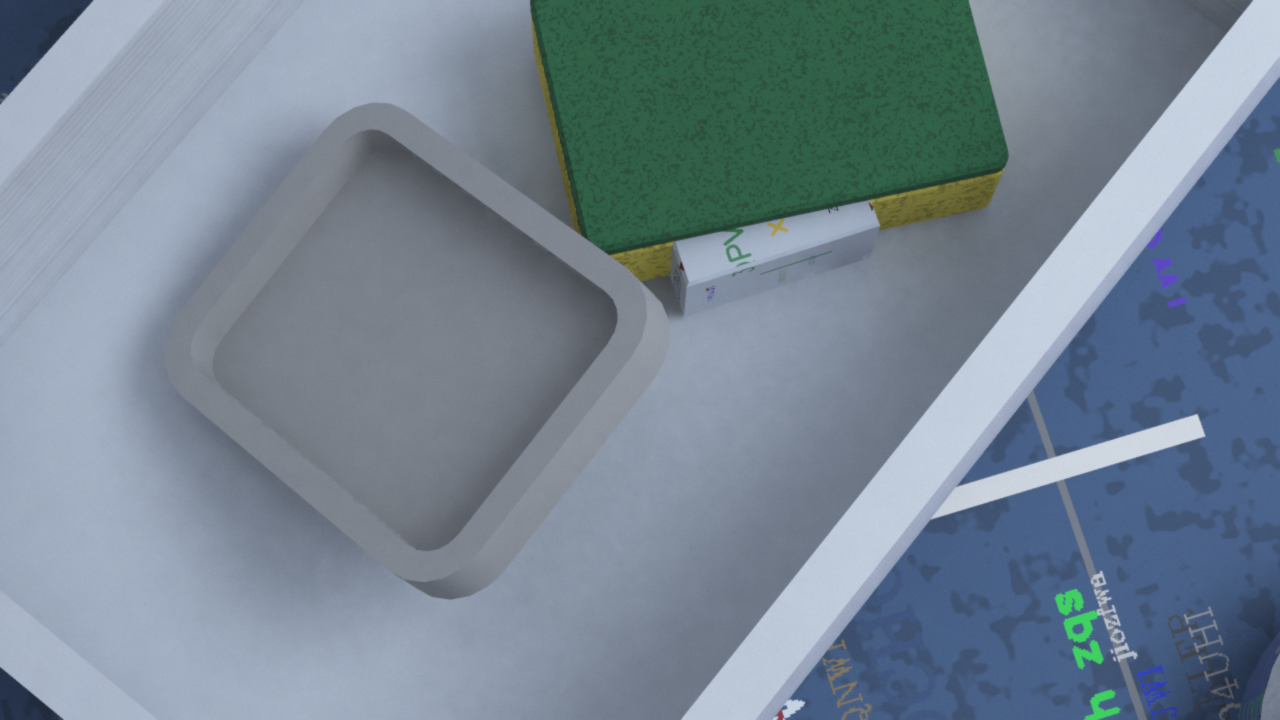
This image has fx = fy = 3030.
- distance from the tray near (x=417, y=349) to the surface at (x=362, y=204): 1.6in.
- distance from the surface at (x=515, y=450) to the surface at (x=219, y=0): 4.7in.
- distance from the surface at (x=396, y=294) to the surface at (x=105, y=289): 2.8in.
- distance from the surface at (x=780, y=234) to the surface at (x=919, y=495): 3.3in.
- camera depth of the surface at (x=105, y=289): 27.2in.
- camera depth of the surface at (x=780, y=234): 26.3in.
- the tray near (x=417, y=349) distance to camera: 26.0in.
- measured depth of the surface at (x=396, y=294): 26.3in.
